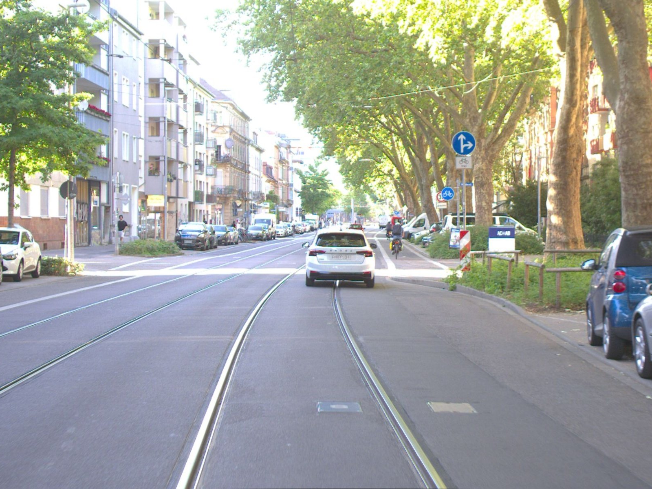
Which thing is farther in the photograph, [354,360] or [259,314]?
[259,314]

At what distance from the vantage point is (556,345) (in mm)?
18458

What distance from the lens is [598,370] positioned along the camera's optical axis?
15.5m

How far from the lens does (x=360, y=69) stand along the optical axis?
6585 centimetres

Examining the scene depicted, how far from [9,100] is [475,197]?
128 feet

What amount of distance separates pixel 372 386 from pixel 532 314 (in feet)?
39.4

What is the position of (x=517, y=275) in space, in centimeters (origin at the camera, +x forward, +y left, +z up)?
(3209, -441, -71)

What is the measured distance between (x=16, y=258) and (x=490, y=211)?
107 feet

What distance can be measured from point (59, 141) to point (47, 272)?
14.0 feet

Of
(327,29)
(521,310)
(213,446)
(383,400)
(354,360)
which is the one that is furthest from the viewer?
(327,29)

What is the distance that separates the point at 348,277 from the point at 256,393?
20.9 metres

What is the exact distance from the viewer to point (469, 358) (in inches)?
643

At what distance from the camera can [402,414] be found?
1108 cm

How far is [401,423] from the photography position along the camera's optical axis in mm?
10989

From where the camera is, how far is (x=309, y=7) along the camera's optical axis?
66.1 metres

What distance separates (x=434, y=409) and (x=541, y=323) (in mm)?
11602

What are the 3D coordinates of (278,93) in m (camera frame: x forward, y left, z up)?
(76.16, 2.56, 8.16)

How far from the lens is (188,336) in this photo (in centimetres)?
1887

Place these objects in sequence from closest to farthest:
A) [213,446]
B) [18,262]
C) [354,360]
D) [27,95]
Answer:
[213,446] < [354,360] < [18,262] < [27,95]

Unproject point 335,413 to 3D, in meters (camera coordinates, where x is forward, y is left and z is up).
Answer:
(11.24, -0.08, -1.35)

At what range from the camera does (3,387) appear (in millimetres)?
13213

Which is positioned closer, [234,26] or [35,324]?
[35,324]

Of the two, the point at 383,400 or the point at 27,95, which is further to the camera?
the point at 27,95
